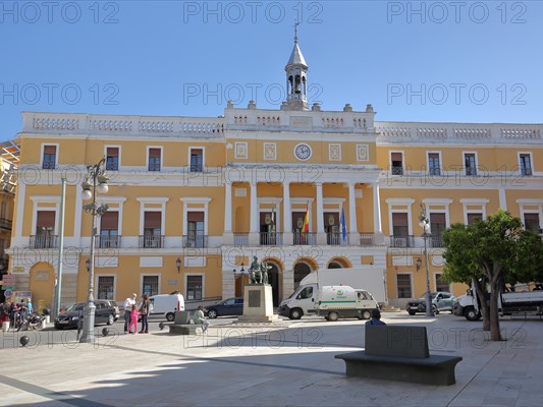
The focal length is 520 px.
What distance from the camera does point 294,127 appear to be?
33.7 meters

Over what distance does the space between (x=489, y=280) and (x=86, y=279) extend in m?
24.7

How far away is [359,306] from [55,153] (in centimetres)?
2137

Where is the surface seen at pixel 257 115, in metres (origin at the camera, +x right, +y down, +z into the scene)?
(-0.92, -5.72, 33.69)

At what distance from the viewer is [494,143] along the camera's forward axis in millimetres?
35875

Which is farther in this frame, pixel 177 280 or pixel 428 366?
pixel 177 280

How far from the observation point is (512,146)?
35.9m

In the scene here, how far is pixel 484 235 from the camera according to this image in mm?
14733

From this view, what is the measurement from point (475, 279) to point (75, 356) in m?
11.4

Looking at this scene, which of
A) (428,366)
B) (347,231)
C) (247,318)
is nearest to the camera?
(428,366)

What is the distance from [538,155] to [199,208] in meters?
23.9

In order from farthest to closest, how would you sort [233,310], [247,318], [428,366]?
1. [233,310]
2. [247,318]
3. [428,366]

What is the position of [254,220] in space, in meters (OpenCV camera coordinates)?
(-1.09, 1.06, 32.78)

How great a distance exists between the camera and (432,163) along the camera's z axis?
3591 cm

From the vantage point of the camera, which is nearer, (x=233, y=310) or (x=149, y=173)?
(x=233, y=310)

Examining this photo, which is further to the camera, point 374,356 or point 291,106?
point 291,106

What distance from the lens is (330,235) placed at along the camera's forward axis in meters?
33.8

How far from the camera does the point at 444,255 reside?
57.4 feet

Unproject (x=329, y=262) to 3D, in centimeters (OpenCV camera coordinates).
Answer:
(366, 369, 3255)

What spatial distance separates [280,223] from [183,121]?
9412 mm

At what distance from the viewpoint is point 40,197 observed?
32521mm

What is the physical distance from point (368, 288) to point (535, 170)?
56.4ft

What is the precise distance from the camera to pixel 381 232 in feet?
109
